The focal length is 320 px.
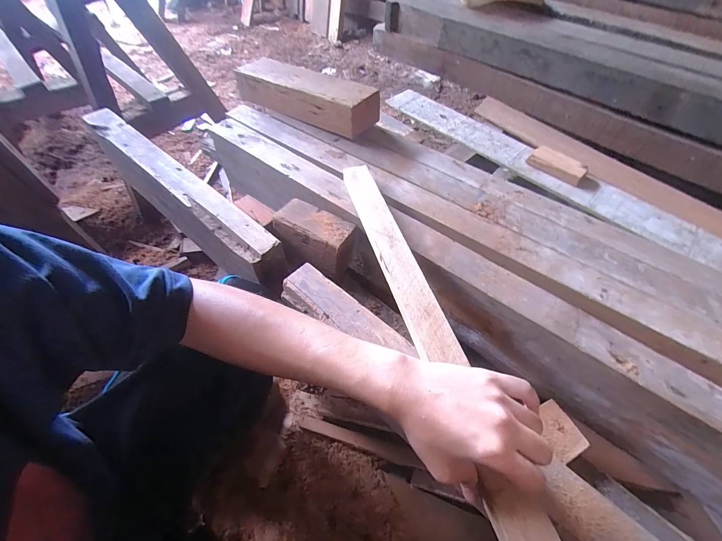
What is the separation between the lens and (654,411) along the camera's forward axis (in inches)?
13.75

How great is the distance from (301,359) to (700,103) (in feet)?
3.278

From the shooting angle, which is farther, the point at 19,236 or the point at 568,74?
the point at 568,74

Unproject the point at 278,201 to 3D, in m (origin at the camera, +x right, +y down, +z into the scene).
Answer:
(-0.161, -0.133, 0.631)

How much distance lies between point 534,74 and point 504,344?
79.6 cm

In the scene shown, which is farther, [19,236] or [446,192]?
[446,192]

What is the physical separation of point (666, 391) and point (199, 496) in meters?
0.739

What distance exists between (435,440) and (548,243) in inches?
13.49

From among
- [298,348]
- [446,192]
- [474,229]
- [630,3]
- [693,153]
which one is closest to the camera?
[298,348]

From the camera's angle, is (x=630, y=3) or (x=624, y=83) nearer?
(x=624, y=83)

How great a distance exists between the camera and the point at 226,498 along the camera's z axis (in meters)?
0.606

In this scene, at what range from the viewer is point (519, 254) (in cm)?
44.2

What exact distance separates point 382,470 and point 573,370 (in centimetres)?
40.6

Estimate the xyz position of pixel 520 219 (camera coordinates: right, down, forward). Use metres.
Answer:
(0.239, -0.076, 0.485)

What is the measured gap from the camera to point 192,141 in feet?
4.607

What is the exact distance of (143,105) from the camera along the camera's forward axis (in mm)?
937

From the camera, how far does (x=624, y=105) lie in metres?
0.789

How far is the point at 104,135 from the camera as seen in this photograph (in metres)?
0.625

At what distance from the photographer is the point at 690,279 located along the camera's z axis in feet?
1.403

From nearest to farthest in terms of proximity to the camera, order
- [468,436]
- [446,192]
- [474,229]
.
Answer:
[468,436], [474,229], [446,192]

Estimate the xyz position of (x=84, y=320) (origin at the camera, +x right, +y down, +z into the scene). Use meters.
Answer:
(-0.206, 0.037, 0.242)

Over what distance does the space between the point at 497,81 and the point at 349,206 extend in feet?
2.553

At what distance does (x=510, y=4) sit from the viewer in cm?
105.9
